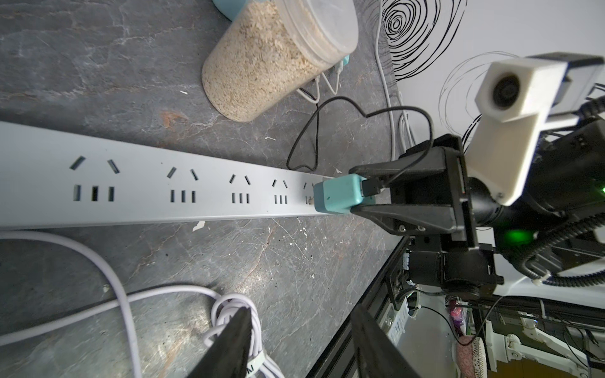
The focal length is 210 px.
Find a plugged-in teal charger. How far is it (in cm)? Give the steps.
Pixel: (339, 194)
Edge pixels: (314, 202), (361, 190)
Span in the image = √((361 − 314)² + (202 − 190)²) = 49 px
Physical span ≈ 4.9 cm
Depth = focal length × physical span / span in the image = 210 × 4.9 / 49 = 21.0 cm
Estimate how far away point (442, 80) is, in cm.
59.2
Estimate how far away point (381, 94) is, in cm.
51.3
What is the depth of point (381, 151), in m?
0.47
